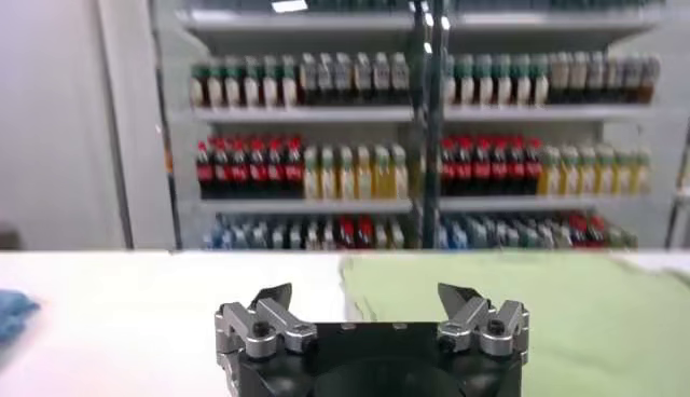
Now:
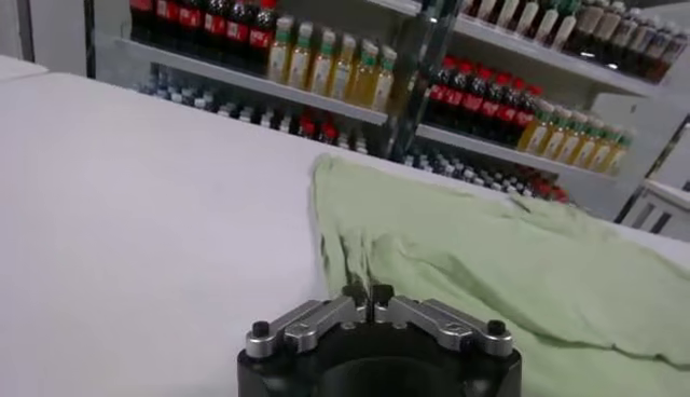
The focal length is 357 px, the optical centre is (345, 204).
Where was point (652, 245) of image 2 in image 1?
[657, 264]
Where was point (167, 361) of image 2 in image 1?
out of view
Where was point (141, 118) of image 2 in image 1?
[231, 270]
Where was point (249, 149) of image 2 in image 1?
[304, 273]
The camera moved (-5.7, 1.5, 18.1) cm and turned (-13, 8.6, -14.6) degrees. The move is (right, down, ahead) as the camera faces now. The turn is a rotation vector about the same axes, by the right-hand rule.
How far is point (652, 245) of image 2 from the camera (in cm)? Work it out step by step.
Match in image 1: (657, 264)
Lens distortion: small
Corrected for the turn = (657, 264) rotated by (13, -8.6, 14.6) degrees = (554, 241)
Shift in x = 554 - 652 = -98 px
Pixels from centre = 554 - 345 = 209 px
Depth = (focal length · move right - pixels from centre · move ahead) / shift = (357 · (-5.7) - 209 · 18.1) / (-98) = (-2034.9 - 3782.9) / (-98) = -5817.8 / (-98) = 59.4 cm
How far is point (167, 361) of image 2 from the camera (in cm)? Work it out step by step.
Match in image 1: out of view, so can't triangulate
Depth ≈ 18.8 cm
